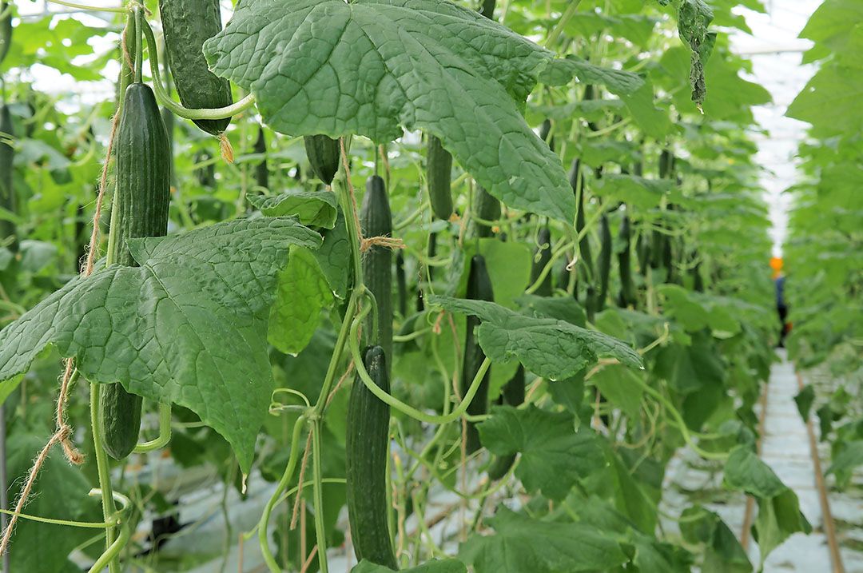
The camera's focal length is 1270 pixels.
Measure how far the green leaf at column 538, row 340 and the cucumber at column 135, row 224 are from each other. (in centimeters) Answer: ~40.6 cm
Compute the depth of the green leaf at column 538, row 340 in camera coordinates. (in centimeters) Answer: ~123.7 cm
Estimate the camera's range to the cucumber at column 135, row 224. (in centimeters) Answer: ~107.4 cm
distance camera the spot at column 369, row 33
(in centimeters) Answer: ~100.7 cm
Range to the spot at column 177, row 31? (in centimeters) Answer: ~107.9 cm
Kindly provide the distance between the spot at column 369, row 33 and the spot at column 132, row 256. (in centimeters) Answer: ~27.4 cm
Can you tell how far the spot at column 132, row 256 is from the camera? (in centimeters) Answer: ~106.3 cm
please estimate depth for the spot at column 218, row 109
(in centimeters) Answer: ~107.5 cm
